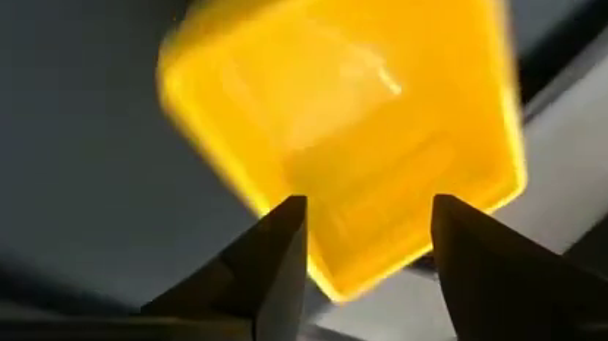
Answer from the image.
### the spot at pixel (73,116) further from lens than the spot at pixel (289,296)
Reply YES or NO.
YES

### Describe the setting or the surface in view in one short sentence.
The surroundings are blurry, with dark grey areas and some lighter grey surfaces.

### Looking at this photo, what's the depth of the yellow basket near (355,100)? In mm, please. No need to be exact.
212 millimeters

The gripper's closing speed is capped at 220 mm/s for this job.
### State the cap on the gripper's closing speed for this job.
The closing speed is capped at 220 mm/s.

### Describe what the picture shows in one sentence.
A blurry, tilted view looks into a yellow-orange plastic container, with two dark gripper fingers reaching in from the bottom of the frame.

